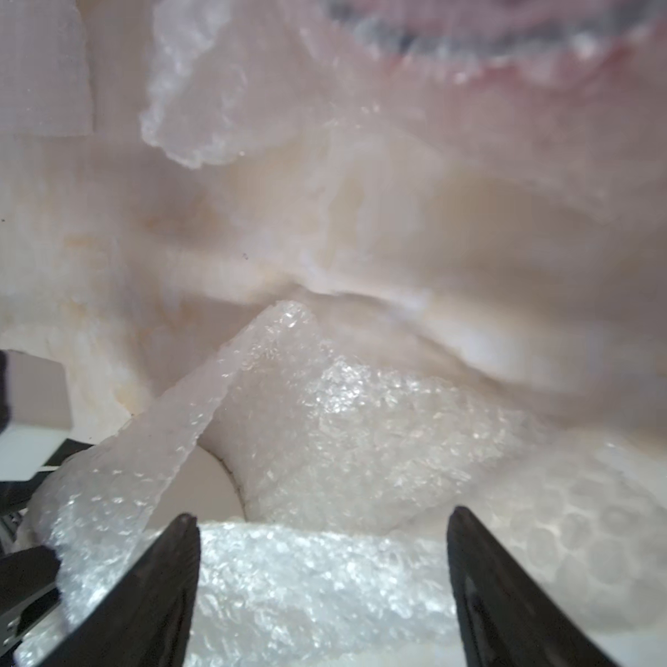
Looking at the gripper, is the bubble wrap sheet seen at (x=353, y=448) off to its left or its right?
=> Right.
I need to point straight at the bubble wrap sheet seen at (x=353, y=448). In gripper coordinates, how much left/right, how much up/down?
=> Right 1.2 centimeters, then down 3.5 centimeters.
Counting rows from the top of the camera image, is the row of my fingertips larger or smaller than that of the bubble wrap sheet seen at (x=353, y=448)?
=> Larger.
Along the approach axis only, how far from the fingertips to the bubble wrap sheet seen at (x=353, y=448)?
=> Roughly 6.5 centimeters.
